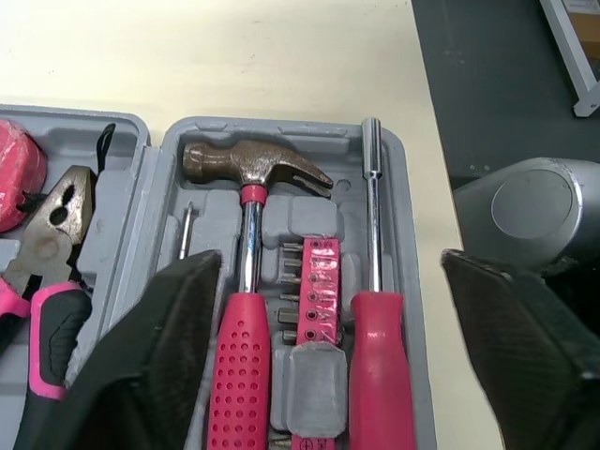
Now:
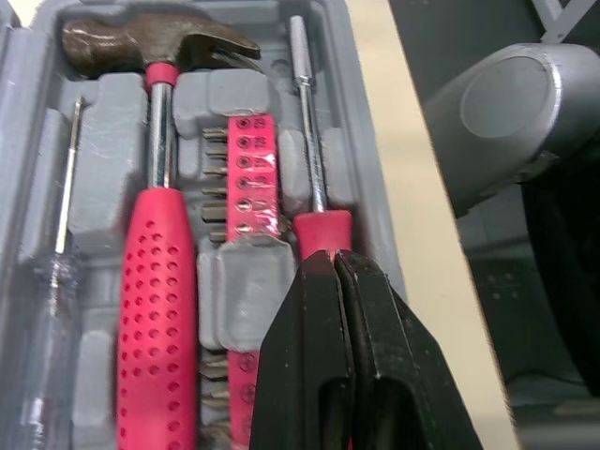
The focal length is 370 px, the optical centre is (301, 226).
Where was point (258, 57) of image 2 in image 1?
[330, 188]
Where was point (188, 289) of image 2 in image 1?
[265, 378]
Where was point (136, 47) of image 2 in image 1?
[236, 169]
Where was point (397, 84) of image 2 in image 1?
[438, 209]
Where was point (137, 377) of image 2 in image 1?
[224, 447]
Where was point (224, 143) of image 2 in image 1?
[298, 258]
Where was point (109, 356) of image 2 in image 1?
[201, 423]
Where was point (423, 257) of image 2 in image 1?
[446, 365]
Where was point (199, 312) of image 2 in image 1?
[270, 397]
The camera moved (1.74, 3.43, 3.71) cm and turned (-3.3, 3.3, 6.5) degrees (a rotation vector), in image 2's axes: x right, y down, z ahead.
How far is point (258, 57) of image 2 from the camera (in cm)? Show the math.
Match in image 1: (330, 188)
Lens distortion: small
With the camera's turn undone = (330, 188) rotated by (3.3, -3.3, -6.5) degrees = (303, 165)
Shift in y = 165 - 57 = 108 px
Pixels from centre = 165 - 226 = -61 px
Depth = (focal length × move down - pixels from centre × move ahead) / shift = (370 × 3.43 - (-61) × 3.71) / 108 = (1269.1 - (-226.31)) / 108 = 1495.41 / 108 = 13.8 cm
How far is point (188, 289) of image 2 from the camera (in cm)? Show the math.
Match in image 1: (265, 378)
Lens distortion: small
With the camera's turn undone = (265, 378) rotated by (3.3, -3.3, -6.5) degrees = (260, 359)
Shift in x = 260 - 188 = 72 px
Pixels from centre = 260 - 301 = -41 px
Depth = (focal length × move right - pixels from centre × move ahead) / shift = (370 × 1.74 - (-41) × 3.71) / 72 = (643.8 - (-152.11)) / 72 = 795.91 / 72 = 11.1 cm
